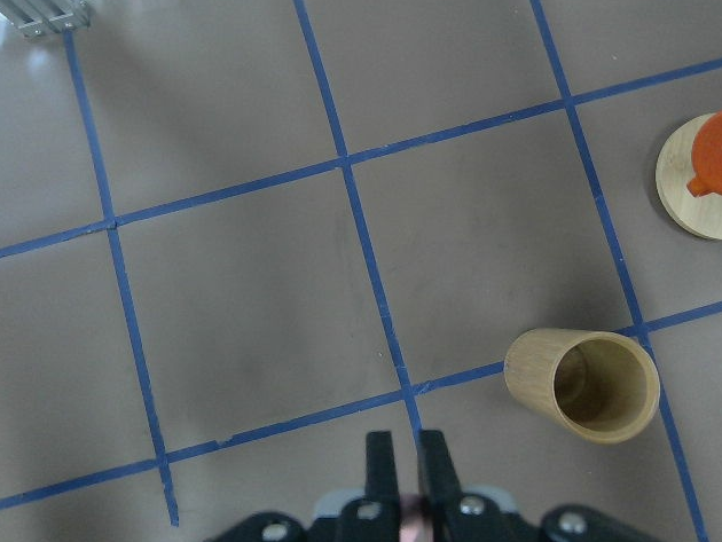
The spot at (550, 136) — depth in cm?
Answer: 53.8 centimetres
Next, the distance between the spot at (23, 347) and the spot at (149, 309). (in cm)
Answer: 13.0 centimetres
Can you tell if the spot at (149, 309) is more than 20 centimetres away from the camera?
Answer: yes
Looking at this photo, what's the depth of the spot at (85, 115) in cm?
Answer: 54.5 centimetres
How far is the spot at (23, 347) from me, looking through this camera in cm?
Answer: 52.6 centimetres
